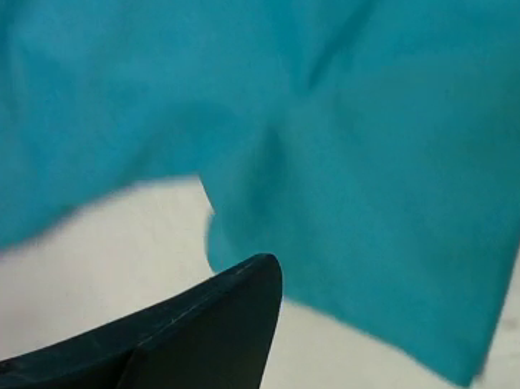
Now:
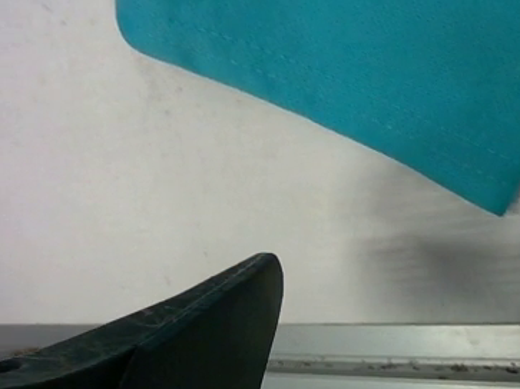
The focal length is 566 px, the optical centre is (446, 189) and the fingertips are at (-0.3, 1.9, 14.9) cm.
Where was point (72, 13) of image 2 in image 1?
[173, 244]
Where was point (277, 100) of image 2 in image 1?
[314, 306]
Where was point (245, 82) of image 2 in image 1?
[293, 293]
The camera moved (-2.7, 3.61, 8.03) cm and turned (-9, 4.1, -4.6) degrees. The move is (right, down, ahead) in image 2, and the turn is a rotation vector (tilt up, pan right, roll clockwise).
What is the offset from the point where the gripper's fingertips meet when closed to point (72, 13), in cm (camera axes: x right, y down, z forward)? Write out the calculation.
Same point in image 1: (173, 244)
Lens distortion: small
Without the rotation = (173, 244) rotated by (9, -4.1, 4.6) degrees = (121, 131)
Parallax in y = 131 − 13 = 118 px
Pixels from centre = 131 − 189 = -58 px
Depth = (focal length × move down − pixels from centre × move ahead) / parallax = (566 × 3.61 − (-58) × 8.03) / 118 = (2043.26 − (-465.74)) / 118 = 2509 / 118 = 21.3 cm
Right of the camera ≈ -14.3 cm
Down from the camera ≈ -6.7 cm
Offset = (right, down, depth) − fingertips = (-14.3, -6.7, 21.3) − (-0.3, 1.9, 14.9) = (-14.0, -8.6, 6.4) cm
Is that point where the fingertips would close? no
